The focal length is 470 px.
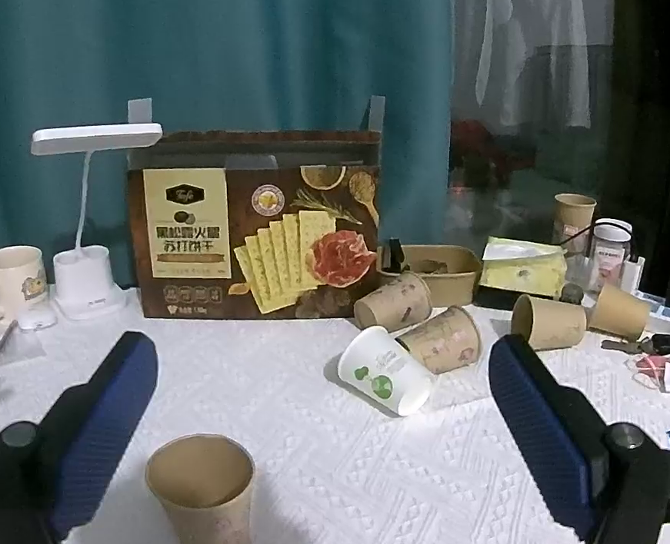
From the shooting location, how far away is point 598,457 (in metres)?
0.073

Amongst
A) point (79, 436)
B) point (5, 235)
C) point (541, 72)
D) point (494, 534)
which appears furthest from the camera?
point (541, 72)

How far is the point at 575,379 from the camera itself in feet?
1.655

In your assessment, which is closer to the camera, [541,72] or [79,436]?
[79,436]

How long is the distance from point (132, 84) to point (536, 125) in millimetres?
1242

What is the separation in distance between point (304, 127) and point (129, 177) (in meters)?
0.285

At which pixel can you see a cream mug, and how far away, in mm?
(11, 282), 565 mm

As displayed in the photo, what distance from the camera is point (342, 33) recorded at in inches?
24.63

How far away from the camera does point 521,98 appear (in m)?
1.294

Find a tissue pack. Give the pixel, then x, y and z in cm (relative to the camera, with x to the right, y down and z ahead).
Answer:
[523,270], at (26.7, 0.4, 63.7)

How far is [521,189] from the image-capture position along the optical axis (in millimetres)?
1351

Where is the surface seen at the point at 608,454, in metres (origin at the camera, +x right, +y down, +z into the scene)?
(0.051, 0.036, 0.074)

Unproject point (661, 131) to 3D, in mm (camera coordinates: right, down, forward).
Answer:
(870, -335, 993)

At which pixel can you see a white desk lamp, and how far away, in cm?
(84,280), 63.3 cm

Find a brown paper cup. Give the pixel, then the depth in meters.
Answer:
[204,497], 0.330 meters

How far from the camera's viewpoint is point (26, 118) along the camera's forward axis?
23.63 inches

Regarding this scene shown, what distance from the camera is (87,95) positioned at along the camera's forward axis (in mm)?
607

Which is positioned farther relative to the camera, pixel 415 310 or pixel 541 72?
pixel 541 72

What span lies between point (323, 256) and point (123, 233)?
35.1 cm

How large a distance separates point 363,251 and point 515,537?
1.360ft

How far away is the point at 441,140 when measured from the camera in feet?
2.194

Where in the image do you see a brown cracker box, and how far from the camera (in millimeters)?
(256,253), 619 millimeters
